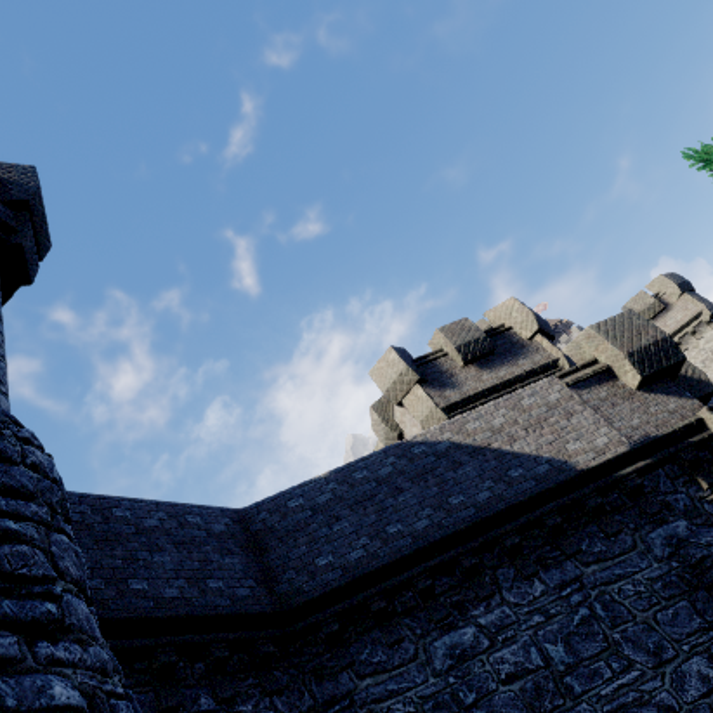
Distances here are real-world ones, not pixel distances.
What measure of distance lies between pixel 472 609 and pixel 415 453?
350 cm

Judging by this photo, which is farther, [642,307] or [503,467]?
[642,307]

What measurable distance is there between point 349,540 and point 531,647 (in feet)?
12.4

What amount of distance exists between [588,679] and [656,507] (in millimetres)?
3907

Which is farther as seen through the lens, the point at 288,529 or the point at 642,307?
the point at 642,307

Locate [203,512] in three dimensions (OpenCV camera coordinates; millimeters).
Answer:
(-3160, 3252, 10870)

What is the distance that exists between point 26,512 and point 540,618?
9169 mm

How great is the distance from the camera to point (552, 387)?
14.0 metres

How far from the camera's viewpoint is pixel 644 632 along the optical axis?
33.6 feet

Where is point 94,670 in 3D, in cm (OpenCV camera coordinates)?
(-231, 278, 441)

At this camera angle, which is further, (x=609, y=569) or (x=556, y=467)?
(x=556, y=467)

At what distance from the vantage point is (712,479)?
12349mm

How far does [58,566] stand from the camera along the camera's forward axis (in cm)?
503

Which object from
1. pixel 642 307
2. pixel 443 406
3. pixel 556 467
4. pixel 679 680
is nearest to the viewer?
pixel 679 680

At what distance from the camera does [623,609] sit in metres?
10.5

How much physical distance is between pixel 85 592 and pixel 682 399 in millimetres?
13257

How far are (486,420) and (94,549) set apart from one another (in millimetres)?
8912

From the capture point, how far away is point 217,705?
813 cm

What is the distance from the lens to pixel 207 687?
27.2ft

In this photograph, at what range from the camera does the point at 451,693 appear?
31.1ft

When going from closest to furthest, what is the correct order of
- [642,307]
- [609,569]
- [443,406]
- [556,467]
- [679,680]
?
[679,680], [609,569], [556,467], [443,406], [642,307]

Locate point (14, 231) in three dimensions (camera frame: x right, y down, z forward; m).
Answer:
(-6.36, -2.28, 9.86)

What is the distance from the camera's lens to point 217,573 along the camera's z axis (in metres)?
9.77
